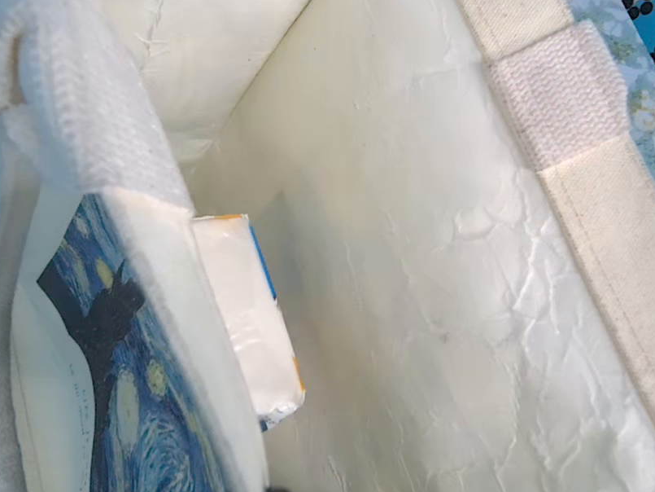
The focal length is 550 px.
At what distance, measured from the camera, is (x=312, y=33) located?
0.792 ft

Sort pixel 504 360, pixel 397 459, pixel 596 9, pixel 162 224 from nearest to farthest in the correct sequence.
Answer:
pixel 162 224 → pixel 504 360 → pixel 397 459 → pixel 596 9

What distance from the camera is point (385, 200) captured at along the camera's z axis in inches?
9.22

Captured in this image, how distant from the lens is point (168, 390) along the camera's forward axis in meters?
0.09

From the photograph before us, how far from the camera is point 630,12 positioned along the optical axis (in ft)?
2.87

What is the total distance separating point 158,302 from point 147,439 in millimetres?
28

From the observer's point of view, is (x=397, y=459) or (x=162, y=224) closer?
(x=162, y=224)

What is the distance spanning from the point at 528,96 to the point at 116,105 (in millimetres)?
143

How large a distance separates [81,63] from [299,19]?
0.575 ft

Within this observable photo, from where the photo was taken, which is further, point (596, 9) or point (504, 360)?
point (596, 9)

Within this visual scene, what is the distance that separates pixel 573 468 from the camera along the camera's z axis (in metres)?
0.20

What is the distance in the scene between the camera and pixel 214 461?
0.08m

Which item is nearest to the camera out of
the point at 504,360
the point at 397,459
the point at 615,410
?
the point at 615,410

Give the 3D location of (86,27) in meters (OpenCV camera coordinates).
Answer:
(-0.042, -0.035, 0.087)

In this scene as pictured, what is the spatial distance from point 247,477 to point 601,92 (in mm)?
161

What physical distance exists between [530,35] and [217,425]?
161 mm

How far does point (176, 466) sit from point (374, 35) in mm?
176

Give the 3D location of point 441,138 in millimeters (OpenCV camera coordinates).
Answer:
(40, -38, 210)

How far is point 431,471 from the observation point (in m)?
0.24

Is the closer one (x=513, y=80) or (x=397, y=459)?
(x=513, y=80)

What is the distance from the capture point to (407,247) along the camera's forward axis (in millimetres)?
230

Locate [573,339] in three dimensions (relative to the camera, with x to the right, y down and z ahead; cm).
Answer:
(7.7, 2.8, 19.4)

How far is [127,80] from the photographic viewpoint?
9.2 centimetres
